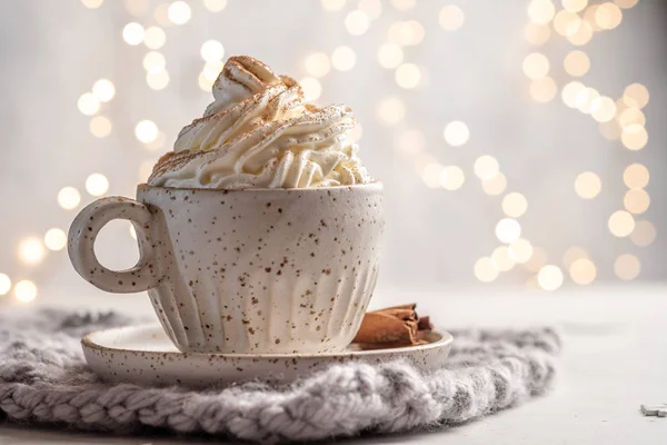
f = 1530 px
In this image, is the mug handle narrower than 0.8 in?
no

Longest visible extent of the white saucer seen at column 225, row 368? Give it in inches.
~5.3 in

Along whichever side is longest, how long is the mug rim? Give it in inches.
~3.9 in

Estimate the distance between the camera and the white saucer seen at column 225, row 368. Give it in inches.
~22.3 in

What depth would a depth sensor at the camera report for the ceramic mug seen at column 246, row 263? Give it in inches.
~23.2 in

